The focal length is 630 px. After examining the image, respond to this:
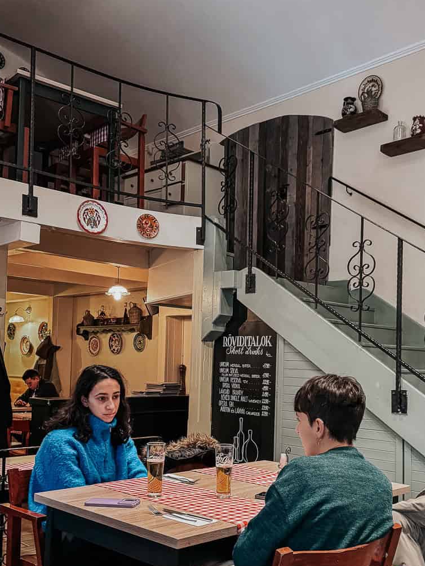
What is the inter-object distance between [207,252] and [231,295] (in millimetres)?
472

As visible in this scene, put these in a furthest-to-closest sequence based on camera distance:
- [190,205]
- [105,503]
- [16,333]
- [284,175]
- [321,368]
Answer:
[16,333]
[284,175]
[190,205]
[321,368]
[105,503]

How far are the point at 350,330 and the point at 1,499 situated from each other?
2834 mm

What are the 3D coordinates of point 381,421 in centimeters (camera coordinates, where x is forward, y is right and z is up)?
(411, 114, -93)

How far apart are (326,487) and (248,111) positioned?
608 cm

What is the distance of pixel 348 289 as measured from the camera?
19.4ft

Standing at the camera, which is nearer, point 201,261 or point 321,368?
point 321,368

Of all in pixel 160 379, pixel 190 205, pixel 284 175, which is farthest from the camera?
pixel 160 379

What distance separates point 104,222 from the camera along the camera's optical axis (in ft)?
17.0

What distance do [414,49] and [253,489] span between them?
180 inches

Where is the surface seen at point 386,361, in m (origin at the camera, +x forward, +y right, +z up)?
(4.48, 1.27, -0.57)

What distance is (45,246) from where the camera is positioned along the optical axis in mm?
6206

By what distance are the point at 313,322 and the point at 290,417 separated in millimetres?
811

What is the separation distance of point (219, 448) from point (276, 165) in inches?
167

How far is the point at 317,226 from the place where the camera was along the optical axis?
609cm

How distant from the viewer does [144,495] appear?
2.44 meters

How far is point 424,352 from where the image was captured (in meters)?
5.12

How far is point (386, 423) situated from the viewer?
4.05 metres

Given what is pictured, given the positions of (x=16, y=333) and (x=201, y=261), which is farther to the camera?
(x=16, y=333)

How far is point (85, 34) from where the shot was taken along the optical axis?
7.05 metres

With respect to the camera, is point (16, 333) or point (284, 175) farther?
point (16, 333)

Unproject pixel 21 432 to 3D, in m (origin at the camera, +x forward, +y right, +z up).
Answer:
(7.26, -2.19, -1.73)

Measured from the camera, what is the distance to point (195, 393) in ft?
18.7
